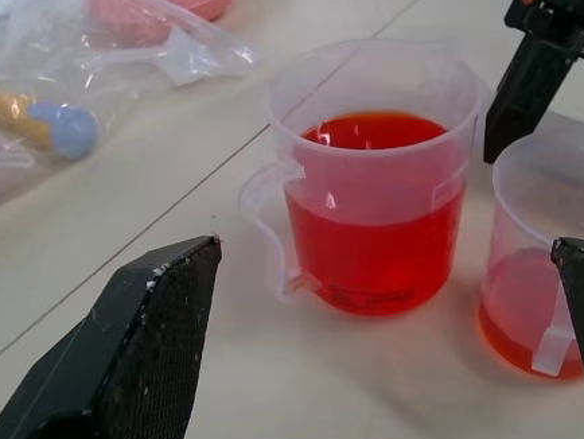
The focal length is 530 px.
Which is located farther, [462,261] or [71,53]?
[71,53]

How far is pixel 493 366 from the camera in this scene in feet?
0.76

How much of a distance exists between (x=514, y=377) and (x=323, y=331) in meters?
0.09

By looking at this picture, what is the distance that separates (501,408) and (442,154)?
112mm

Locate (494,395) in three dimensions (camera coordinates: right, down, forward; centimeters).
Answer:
(8.8, 7.6, 22.3)

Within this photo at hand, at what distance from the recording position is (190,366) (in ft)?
0.28

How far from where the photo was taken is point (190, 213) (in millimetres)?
335

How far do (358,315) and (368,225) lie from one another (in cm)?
6.6

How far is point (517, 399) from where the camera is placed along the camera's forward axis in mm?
220

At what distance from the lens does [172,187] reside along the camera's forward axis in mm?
357

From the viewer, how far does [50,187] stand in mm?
370

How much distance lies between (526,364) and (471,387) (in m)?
0.03

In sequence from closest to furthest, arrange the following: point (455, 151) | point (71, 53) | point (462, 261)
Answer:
point (455, 151) → point (462, 261) → point (71, 53)

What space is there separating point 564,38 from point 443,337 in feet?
0.51

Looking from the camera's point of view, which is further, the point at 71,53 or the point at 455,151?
the point at 71,53

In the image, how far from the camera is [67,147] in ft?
1.23

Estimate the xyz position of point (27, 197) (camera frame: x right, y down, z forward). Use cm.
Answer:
(-17.4, -1.5, 36.4)

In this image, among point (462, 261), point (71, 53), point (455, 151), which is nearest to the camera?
point (455, 151)

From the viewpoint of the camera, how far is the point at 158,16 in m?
0.44

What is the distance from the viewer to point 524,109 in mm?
266

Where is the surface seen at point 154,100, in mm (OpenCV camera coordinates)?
(-110, -96, 434)

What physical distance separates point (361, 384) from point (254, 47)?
0.35m

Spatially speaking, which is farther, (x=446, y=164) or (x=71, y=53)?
(x=71, y=53)
